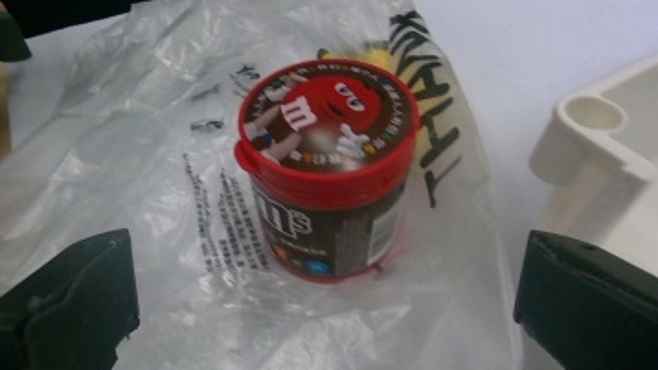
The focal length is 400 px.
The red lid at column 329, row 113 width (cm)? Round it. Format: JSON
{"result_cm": 6}
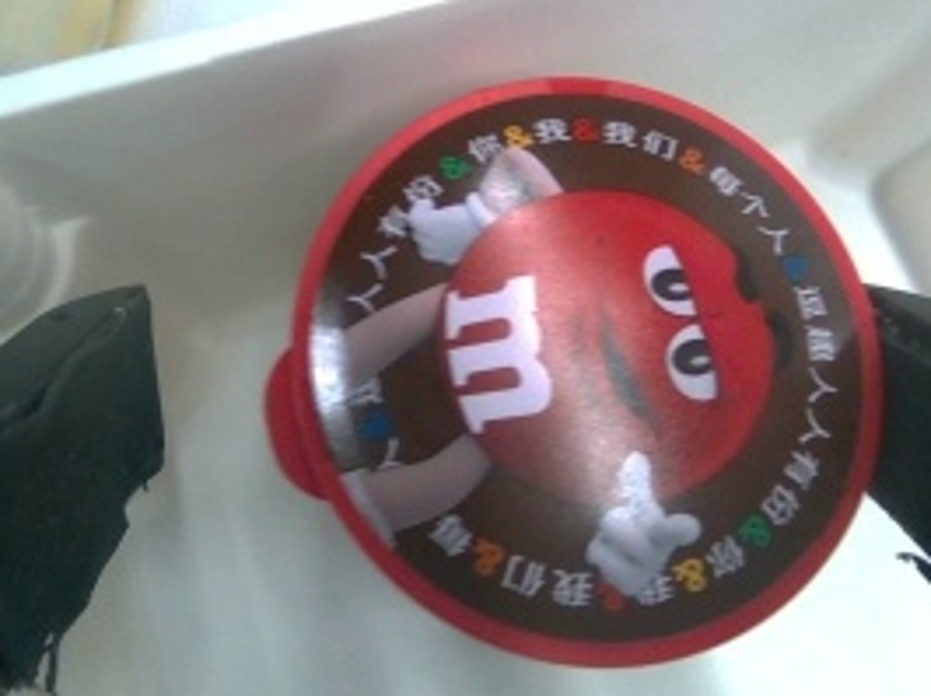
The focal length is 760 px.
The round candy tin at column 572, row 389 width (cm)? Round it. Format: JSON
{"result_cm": 6}
